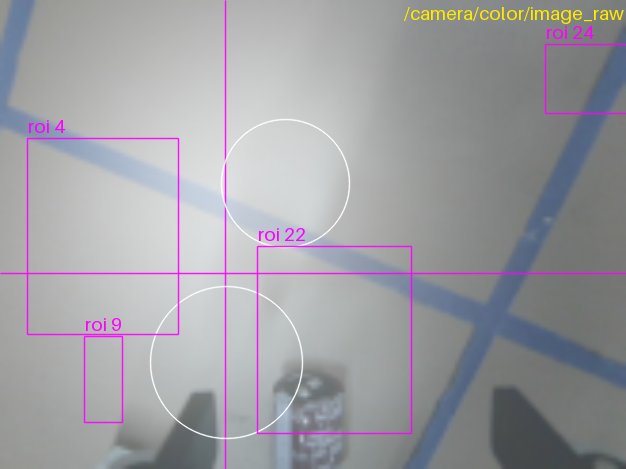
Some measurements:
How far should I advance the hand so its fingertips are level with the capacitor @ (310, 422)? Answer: Roughly 18 mm
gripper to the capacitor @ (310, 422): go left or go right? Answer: Left
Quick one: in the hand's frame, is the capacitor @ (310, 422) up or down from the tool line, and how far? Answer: 19 mm down
